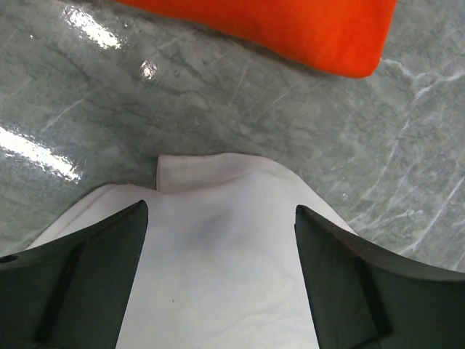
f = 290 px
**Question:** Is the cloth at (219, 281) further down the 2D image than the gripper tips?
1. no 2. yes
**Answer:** 2.

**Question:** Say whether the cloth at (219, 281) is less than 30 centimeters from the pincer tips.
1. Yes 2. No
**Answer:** 1.

